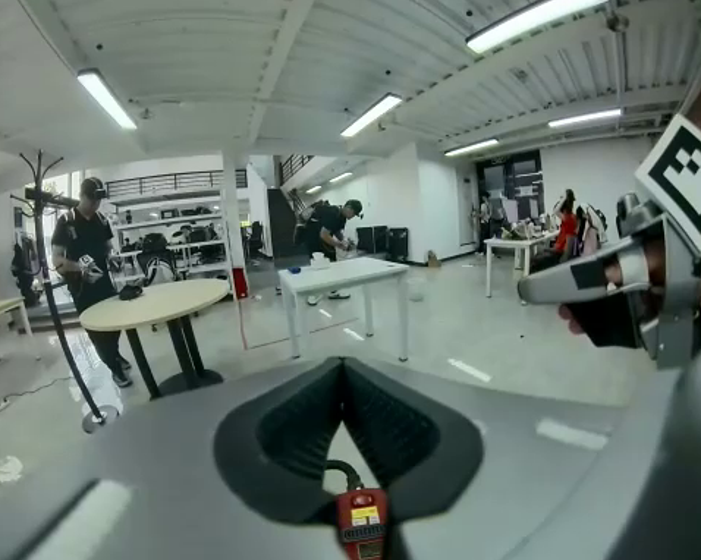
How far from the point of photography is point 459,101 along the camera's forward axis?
2432 millimetres

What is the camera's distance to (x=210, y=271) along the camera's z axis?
10.927 ft

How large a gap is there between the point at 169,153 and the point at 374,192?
14.633ft

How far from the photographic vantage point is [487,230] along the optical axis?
5169mm

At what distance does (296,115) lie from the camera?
106.51 inches

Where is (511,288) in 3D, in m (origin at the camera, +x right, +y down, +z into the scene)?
(2.257, 0.153, 2.767)

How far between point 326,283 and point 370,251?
4220 millimetres

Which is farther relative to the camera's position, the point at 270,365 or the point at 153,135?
the point at 153,135

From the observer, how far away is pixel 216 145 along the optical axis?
2.988 metres

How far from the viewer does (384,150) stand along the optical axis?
14.620 feet

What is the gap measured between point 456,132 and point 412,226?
84.27 inches

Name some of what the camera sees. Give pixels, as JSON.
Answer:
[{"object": "red vacuum cleaner", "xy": [364, 529]}]

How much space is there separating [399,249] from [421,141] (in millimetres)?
2414

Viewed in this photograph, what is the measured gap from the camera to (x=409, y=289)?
111.83 inches

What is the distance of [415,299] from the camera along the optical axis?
109.34 inches

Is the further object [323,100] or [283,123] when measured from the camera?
[283,123]

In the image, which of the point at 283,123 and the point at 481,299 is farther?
the point at 283,123

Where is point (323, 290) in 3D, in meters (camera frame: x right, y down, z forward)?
(-0.145, 0.060, 1.186)
